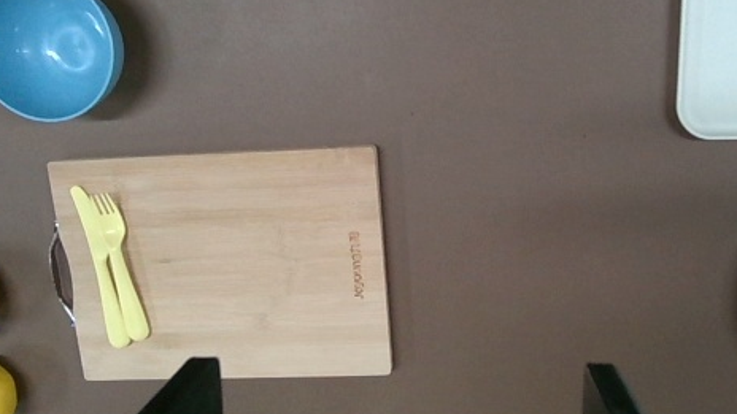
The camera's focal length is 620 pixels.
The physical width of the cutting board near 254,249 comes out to 12.7 inches.
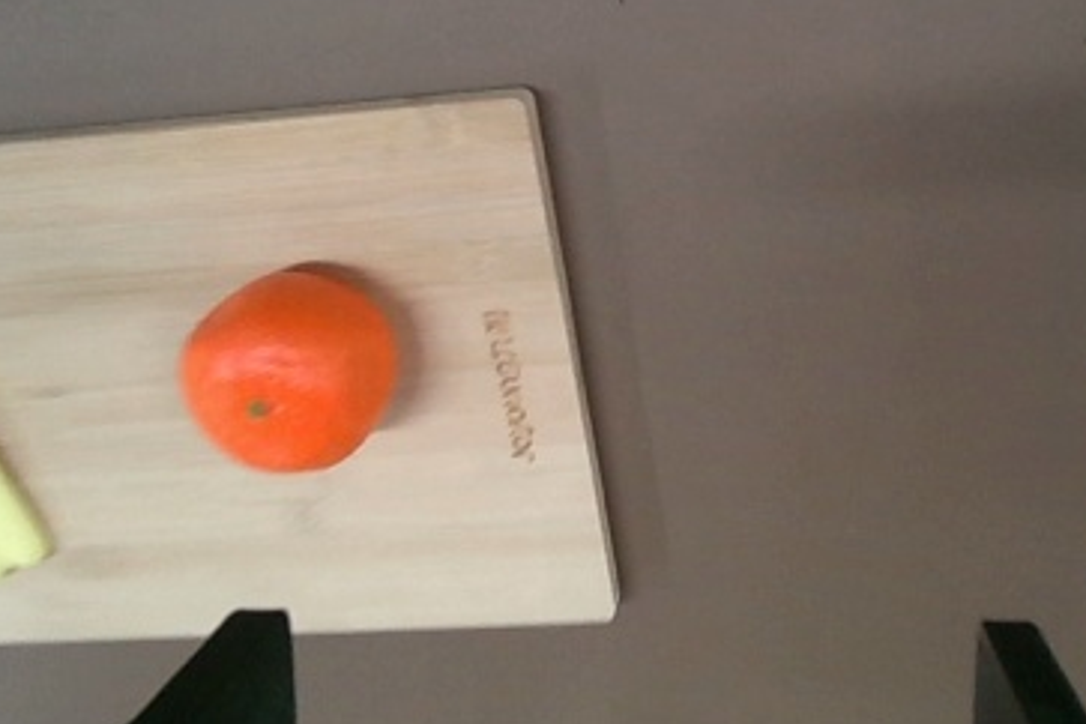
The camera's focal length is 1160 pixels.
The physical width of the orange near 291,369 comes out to 2.9 inches.
